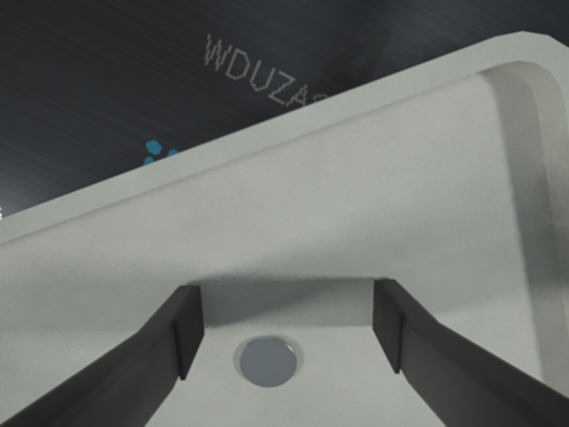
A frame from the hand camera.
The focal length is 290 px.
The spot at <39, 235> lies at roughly 4.3 in from the camera.
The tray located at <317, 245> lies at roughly 4.4 in from the camera.
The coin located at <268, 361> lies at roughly 4.8 in from the camera.
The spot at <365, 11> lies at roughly 3.7 in from the camera.
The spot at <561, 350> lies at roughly 4.8 in from the camera.
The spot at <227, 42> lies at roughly 3.8 in from the camera.
